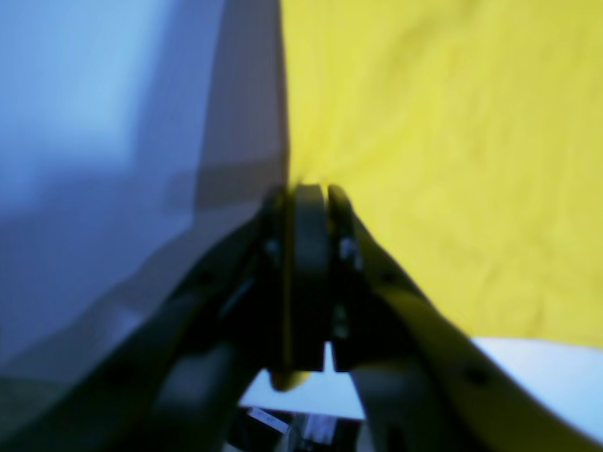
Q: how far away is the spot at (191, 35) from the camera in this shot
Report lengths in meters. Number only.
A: 0.143
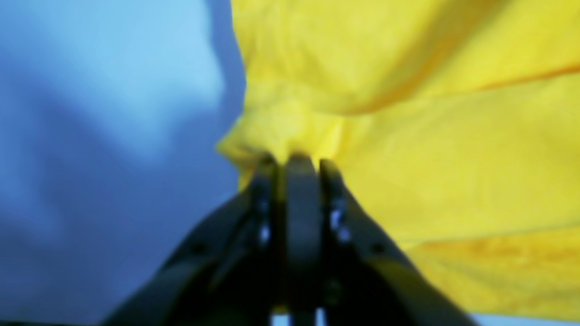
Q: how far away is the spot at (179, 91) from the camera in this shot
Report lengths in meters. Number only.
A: 0.215
